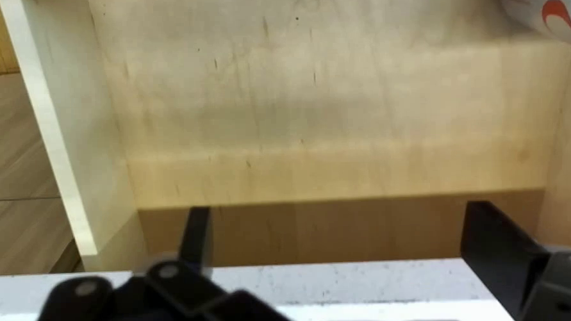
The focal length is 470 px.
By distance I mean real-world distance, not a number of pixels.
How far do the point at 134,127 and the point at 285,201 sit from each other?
0.453 feet

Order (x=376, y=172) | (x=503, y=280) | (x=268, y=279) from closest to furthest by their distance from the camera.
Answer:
(x=503, y=280), (x=268, y=279), (x=376, y=172)

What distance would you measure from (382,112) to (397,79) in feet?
0.09

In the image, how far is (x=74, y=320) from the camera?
0.09 m

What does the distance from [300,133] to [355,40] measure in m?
0.08

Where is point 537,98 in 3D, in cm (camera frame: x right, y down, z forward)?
(18.2, -4.5, 36.0)

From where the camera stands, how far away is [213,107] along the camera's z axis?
1.188 feet

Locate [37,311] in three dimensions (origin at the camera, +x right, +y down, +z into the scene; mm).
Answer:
(-142, 87, 256)

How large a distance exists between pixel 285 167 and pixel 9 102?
1.995 feet

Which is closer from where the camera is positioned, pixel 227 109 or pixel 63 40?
pixel 63 40

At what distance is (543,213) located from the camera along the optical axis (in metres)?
0.39

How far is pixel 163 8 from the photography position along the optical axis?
0.33 m

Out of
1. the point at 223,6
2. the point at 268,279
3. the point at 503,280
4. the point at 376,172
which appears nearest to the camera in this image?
the point at 503,280

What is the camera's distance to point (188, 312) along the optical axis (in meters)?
0.10

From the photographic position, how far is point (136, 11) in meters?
0.33

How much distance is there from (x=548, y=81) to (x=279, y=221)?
22.7 cm

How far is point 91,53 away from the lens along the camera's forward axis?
0.33m

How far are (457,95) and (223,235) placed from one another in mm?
219

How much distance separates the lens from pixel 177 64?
0.35 m

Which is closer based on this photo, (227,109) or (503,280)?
(503,280)

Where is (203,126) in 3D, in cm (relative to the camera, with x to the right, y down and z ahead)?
(-6.5, -2.7, 36.8)

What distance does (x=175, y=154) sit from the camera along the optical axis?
1.239 feet

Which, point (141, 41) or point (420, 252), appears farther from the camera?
point (420, 252)
